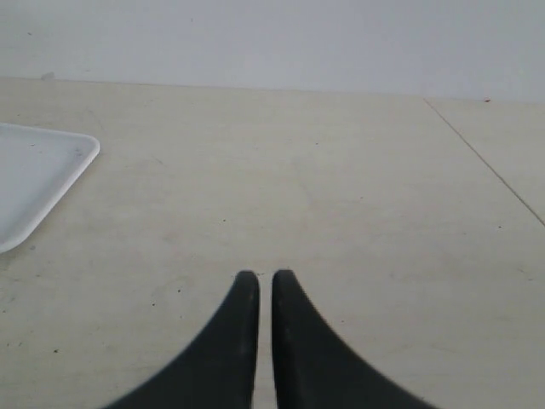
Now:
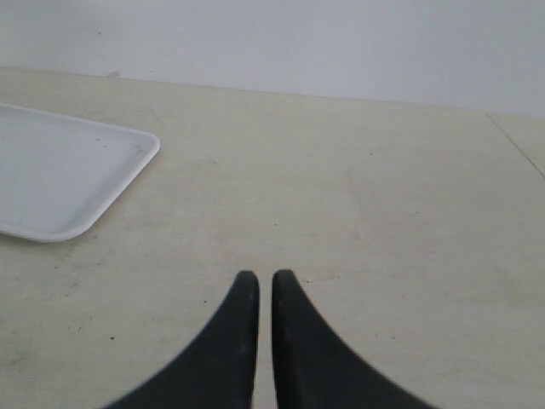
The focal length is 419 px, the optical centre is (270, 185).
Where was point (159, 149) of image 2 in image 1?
[100, 152]
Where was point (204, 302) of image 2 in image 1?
[153, 304]
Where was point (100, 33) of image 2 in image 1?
[29, 33]
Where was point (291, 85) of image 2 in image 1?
[236, 79]
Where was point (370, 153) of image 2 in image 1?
[316, 143]
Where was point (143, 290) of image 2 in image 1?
[87, 299]
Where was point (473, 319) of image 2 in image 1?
[417, 296]
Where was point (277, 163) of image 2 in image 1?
[224, 158]
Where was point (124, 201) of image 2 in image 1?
[64, 208]
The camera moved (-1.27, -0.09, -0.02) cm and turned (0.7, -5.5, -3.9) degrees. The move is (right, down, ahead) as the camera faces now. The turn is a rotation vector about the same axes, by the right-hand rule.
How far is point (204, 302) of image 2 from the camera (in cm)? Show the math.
In image 1: (153, 304)
Lens distortion: small
With the camera's turn undone = (153, 304) rotated by (-0.7, 5.5, 3.9) degrees = (187, 300)
Shift in x = 187 - 204 = -17 px
Pixels from centre = 187 - 270 = -83 px
Depth = (focal length * move right - pixels from centre * move ahead) / shift = (419 * (-1.27) - (-83) * (-0.02)) / (-17) = (-532.13 - 1.66) / (-17) = -533.79 / (-17) = 31.4 cm
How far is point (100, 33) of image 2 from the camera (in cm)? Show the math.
In image 1: (29, 33)
Lens distortion: small
With the camera's turn undone = (29, 33) rotated by (-0.7, 5.5, 3.9) degrees = (91, 32)
Shift in x = 91 - 100 = -9 px, too small to triangulate
Depth ≈ 61.3 cm
